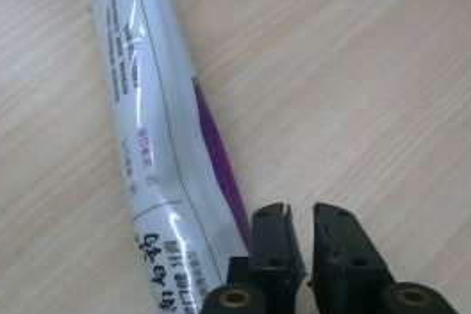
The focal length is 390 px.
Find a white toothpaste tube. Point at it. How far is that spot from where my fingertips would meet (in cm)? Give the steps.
Where the fingertips would meet: pixel (302, 234), depth ≈ 11.4 cm
White toothpaste tube: pixel (191, 231), depth ≈ 11.5 cm
Forward = object depth − fingertip depth = 11.5 − 11.4 = 0.1 cm
Right of the fingertips ≈ -3.3 cm
Down from the fingertips ≈ -0.1 cm
Total distance = √(forward² + right² + down²) = √(0.1² + (-3.3)² + (-0.1)²) = 3.3 cm
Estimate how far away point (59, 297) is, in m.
0.13
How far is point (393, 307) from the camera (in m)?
0.07
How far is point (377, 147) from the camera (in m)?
0.14
